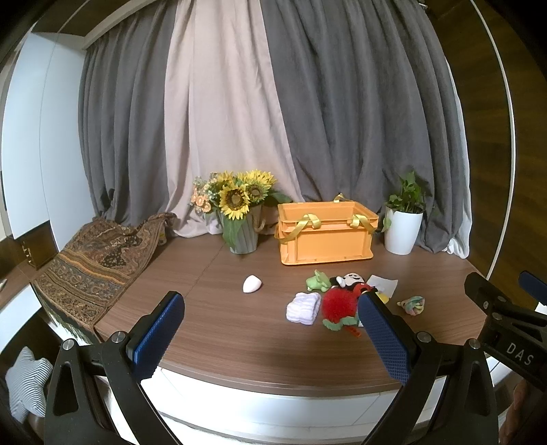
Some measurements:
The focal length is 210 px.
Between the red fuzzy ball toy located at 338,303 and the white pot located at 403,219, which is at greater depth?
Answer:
the white pot
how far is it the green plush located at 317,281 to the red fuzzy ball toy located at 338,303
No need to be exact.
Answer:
about 5 inches
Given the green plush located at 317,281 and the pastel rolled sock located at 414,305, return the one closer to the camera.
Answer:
the pastel rolled sock
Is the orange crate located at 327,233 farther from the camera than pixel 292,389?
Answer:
yes
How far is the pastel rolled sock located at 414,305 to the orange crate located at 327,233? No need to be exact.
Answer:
about 12 inches
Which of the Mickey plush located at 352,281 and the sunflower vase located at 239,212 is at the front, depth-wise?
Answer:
the Mickey plush
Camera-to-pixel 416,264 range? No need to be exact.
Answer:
about 22 inches
